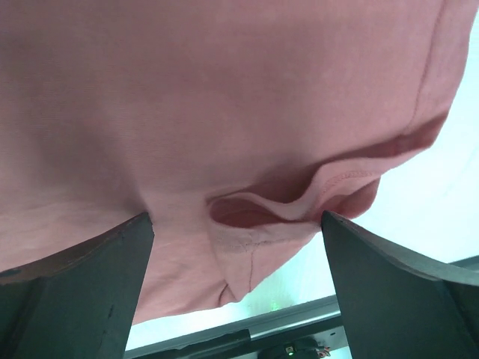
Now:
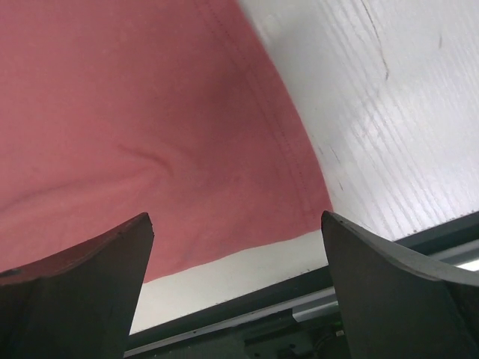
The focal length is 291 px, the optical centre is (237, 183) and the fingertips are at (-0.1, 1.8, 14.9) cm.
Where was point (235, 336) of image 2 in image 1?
[180, 358]
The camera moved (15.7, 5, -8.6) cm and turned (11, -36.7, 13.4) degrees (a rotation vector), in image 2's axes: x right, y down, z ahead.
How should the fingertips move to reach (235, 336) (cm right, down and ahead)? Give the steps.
Same point in image 1: (180, 358)
Lens distortion: small
Without the rotation = (180, 358) rotated by (-11, 36.7, -13.4) degrees = (452, 468)
Disparity in x = 452 - 235 = 217 px
Pixels from centre = 452 - 237 = 215 px
Depth = (focal length * move right - pixels from centre * move ahead) / disparity = (291 * 15.7 - 215 * (-8.6)) / 217 = (4568.7 - (-1849)) / 217 = 6417.7 / 217 = 29.6 cm
Right of the camera = (x - centre x) * depth / focal length = (235 - 237) * 29.6 / 291 = -0.2 cm
Down from the camera = (y - centre y) * depth / focal length = (336 - 183) * 29.6 / 291 = 15.6 cm
Offset = (right, down, depth) - fingertips = (-0.2, 15.6, 29.6) - (-0.1, 1.8, 14.9) = (-0.1, 13.8, 14.7) cm
Between the fingers? no
